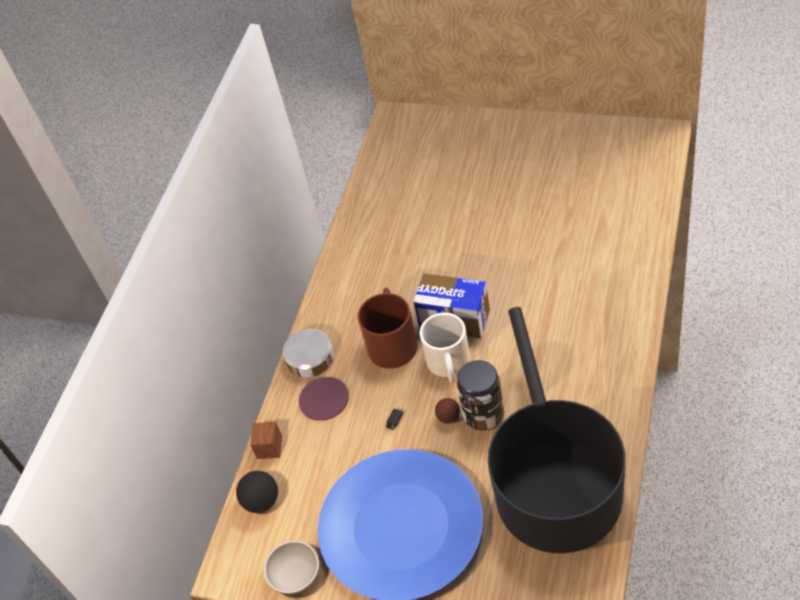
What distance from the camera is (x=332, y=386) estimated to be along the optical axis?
1.898 meters

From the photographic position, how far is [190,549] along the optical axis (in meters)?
2.232

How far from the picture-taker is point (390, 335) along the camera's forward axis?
1.835 metres

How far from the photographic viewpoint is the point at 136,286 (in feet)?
6.263

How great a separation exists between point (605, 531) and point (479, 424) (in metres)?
0.266

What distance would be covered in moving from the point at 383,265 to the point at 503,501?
1.958 ft

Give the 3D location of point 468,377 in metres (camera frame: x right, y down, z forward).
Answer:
(0.107, 0.121, 1.736)

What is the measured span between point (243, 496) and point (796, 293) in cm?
178.6

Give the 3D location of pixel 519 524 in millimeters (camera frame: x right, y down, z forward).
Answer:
(174, 327, 1624)

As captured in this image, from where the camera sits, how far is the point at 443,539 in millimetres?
1692

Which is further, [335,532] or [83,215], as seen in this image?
[83,215]

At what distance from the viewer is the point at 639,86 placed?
213.1 cm

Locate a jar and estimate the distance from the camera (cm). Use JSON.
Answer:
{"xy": [480, 395], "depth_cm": 172.3}

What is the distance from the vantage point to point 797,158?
10.556ft

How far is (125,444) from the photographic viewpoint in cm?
193.2

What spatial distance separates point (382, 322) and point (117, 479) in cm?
53.0

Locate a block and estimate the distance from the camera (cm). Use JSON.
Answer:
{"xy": [266, 440], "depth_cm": 180.1}

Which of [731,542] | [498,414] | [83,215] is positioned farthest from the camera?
[83,215]

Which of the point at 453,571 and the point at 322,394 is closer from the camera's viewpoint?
the point at 453,571
